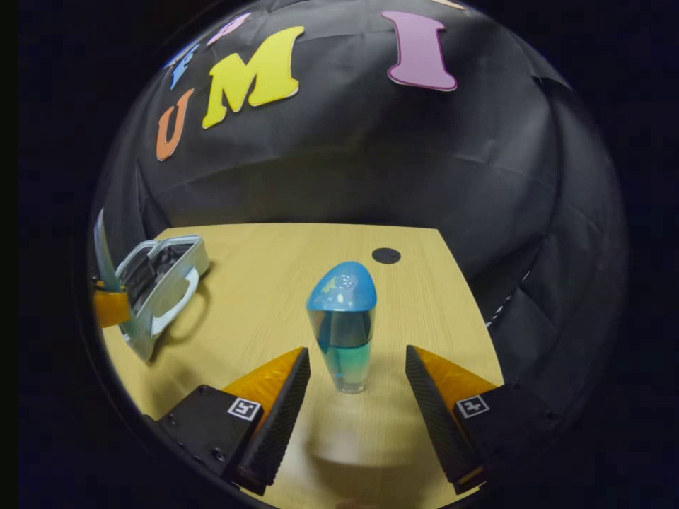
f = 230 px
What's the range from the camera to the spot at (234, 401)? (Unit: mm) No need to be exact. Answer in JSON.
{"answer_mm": 68}

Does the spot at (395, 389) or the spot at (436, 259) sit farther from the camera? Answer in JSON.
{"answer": "spot at (436, 259)"}

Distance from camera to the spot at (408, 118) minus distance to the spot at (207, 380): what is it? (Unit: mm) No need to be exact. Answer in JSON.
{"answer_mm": 248}

